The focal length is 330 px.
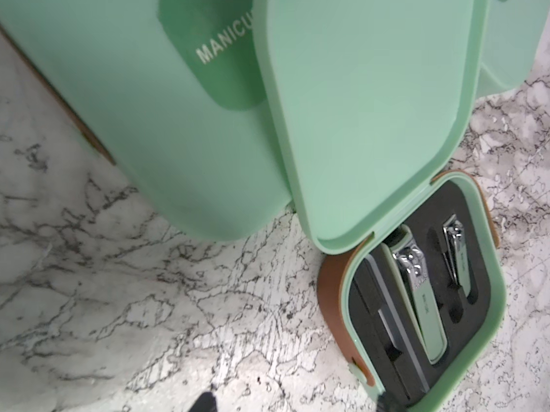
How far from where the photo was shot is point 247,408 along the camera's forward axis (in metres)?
0.14

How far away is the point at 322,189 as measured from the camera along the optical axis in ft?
0.38

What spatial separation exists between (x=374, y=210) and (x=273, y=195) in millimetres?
51

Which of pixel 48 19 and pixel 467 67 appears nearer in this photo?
pixel 48 19

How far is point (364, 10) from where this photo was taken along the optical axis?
96 mm

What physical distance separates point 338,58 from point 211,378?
12.3cm

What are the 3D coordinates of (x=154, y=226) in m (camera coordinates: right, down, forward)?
(-0.044, 0.007, 0.122)

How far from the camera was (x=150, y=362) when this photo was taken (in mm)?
124

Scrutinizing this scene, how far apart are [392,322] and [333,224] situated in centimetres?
6.7

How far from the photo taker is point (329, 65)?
0.317ft

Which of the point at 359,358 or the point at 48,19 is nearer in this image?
the point at 48,19

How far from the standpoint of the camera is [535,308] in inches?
9.59

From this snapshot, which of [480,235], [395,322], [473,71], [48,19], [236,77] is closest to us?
[48,19]

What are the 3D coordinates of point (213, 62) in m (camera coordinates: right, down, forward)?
(-0.018, -0.041, 0.103)

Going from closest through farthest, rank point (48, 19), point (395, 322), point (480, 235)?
1. point (48, 19)
2. point (395, 322)
3. point (480, 235)

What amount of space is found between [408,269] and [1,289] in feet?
0.52

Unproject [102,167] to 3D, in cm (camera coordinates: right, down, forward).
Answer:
(-5.8, -1.2, 11.5)

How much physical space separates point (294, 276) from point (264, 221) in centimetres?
4.6

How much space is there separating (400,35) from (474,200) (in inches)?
4.30

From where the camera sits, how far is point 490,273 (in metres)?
0.19

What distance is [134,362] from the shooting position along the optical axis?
122 mm

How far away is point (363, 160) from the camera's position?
4.92 inches

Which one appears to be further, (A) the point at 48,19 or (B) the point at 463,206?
(B) the point at 463,206
